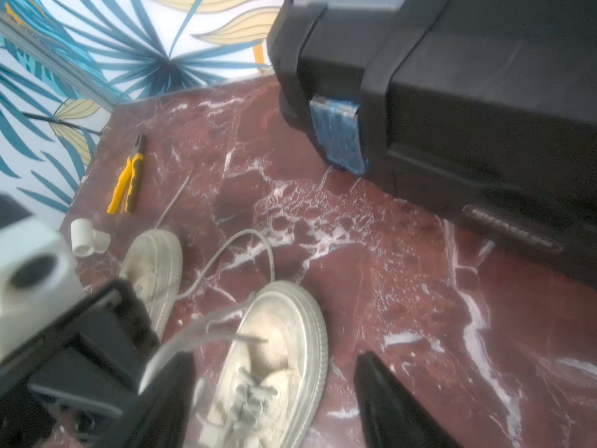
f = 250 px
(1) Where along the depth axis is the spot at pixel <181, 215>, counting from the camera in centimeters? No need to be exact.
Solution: That's 41 cm.
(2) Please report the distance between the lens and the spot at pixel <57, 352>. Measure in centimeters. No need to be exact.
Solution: Approximately 13 cm.
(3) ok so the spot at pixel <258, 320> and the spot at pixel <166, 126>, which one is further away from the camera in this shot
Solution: The spot at pixel <166, 126>, it's more distant.
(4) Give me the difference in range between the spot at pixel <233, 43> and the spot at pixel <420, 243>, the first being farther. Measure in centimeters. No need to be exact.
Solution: The spot at pixel <233, 43> is 16 cm farther back.
